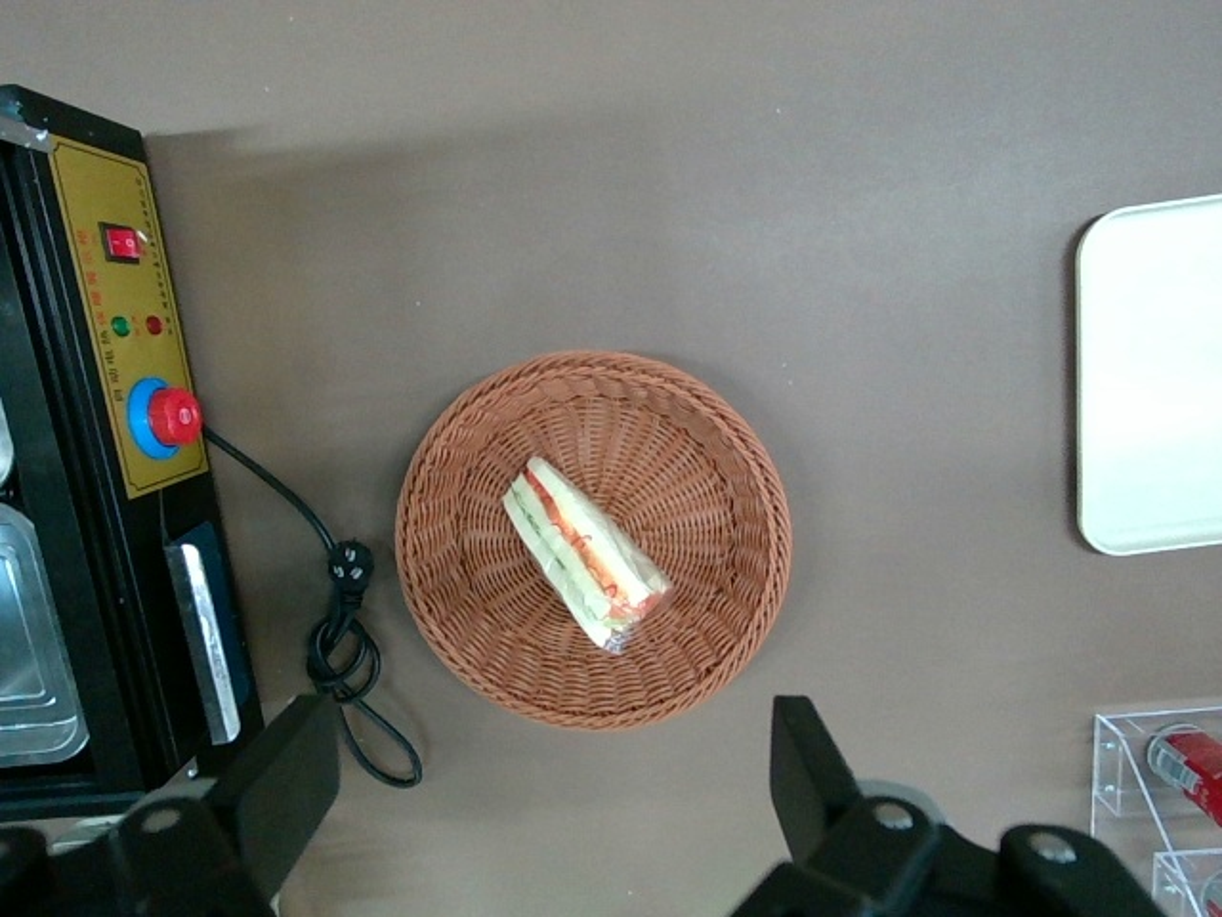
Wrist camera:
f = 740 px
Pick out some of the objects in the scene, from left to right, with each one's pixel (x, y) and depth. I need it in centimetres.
clear plastic container: [41, 713], 52.6 cm
black oven: [125, 663], 48.5 cm
wrapped sandwich: [604, 579], 49.1 cm
brown wicker basket: [676, 467], 57.4 cm
white tray: [1150, 277], 54.6 cm
clear acrylic rack: [1156, 831], 64.4 cm

